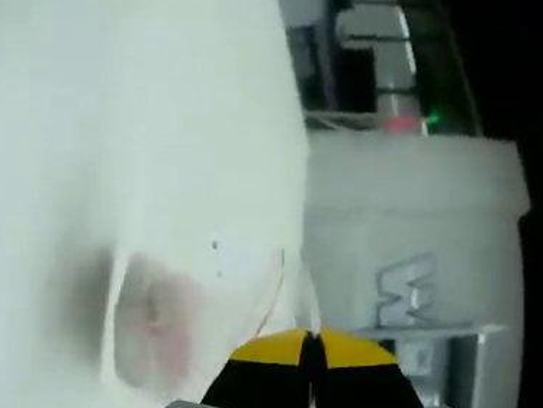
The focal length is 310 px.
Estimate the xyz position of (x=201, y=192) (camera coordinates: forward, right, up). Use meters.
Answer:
(0.285, -0.067, 0.010)

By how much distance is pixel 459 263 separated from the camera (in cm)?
237.7

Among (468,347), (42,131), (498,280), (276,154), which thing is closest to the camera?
(42,131)

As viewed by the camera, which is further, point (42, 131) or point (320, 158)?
point (320, 158)

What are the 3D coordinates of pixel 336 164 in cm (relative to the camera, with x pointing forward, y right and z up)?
(277.3, 59.3, 36.0)

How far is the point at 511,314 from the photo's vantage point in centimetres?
209.1

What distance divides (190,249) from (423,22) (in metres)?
4.462

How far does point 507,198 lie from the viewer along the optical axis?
2301 millimetres

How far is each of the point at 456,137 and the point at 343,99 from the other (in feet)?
3.922

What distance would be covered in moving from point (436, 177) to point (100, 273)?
288.7 cm

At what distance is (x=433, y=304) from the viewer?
7.693 feet

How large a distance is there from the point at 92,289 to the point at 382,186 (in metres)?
2.729

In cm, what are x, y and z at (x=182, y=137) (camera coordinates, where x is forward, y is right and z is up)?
(24.5, -7.5, 5.4)

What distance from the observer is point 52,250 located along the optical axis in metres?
0.123

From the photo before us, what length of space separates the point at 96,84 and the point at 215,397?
0.162 metres

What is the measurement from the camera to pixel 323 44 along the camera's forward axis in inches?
78.52

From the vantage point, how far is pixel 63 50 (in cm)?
11.4

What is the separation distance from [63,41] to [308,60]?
7.647ft

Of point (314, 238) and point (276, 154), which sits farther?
point (314, 238)

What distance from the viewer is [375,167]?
2.690 meters

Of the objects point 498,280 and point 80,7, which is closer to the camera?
point 80,7

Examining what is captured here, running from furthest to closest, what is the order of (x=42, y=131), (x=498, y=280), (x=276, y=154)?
(x=498, y=280)
(x=276, y=154)
(x=42, y=131)

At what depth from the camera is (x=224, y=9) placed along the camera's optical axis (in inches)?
11.42
